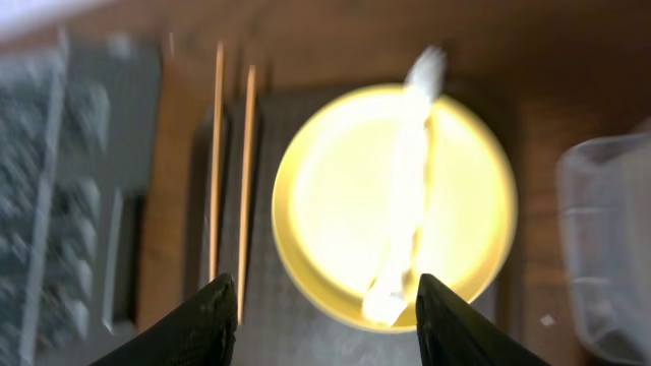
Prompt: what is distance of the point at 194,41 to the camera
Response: approx. 374 millimetres

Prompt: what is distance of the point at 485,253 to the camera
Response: approx. 231 millimetres

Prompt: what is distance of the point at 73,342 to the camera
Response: approx. 318 millimetres

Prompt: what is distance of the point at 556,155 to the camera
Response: approx. 231 millimetres

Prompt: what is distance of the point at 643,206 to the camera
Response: approx. 203 millimetres

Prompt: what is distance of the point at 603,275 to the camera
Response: approx. 211 millimetres

